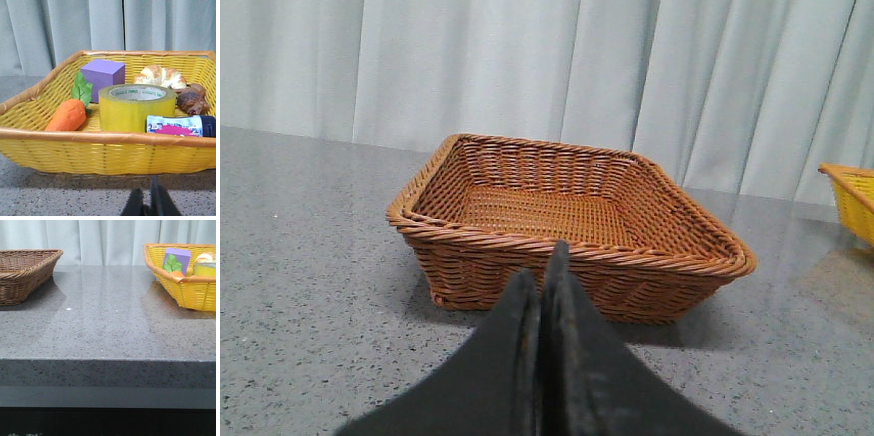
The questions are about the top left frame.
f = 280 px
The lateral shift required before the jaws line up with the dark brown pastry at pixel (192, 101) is 70 mm right.
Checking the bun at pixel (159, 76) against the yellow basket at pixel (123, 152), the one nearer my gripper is the yellow basket.
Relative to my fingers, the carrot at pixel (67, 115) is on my left.
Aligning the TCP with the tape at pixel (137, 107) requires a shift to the left.
